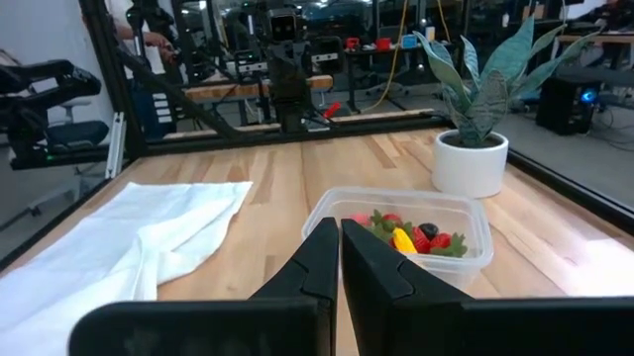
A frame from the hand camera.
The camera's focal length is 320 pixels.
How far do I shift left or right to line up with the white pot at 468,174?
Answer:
20.5 cm right
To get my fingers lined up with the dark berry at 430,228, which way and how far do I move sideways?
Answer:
11.8 cm right
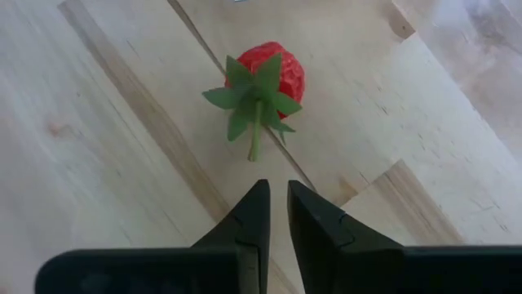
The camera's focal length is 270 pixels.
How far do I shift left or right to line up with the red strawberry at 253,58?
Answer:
1.3 cm left
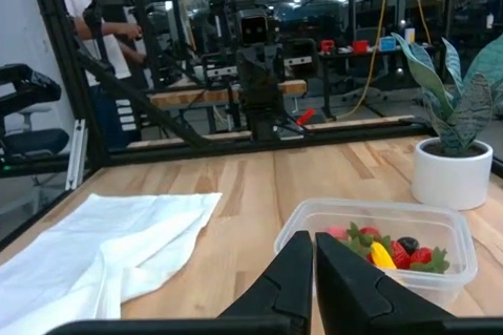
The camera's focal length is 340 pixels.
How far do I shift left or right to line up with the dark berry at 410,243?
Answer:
11.8 cm right
